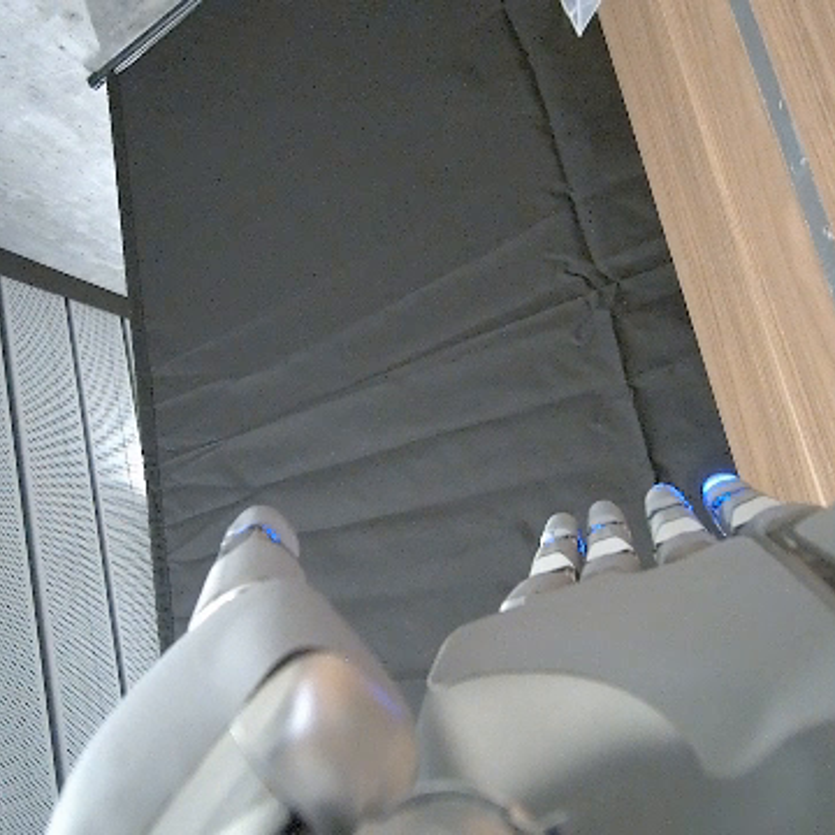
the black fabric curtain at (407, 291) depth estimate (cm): 72
